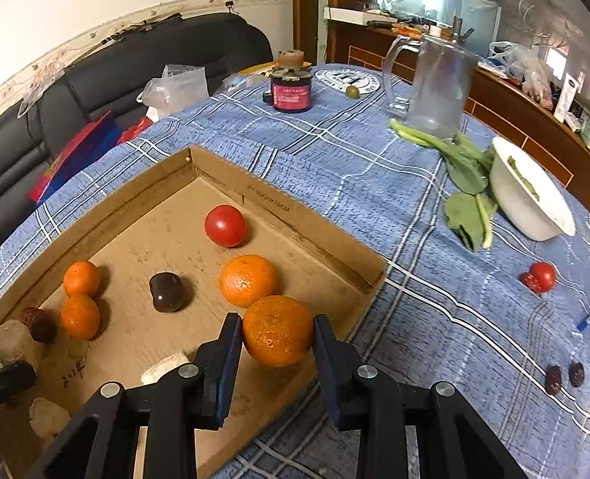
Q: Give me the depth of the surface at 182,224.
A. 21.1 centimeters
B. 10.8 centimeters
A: A.
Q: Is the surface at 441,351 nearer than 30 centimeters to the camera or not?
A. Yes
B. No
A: A.
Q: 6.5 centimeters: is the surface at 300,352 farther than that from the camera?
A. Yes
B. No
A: A.
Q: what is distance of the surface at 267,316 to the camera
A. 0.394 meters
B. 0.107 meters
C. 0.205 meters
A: B.
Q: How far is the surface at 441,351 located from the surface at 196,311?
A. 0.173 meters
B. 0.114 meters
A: A.
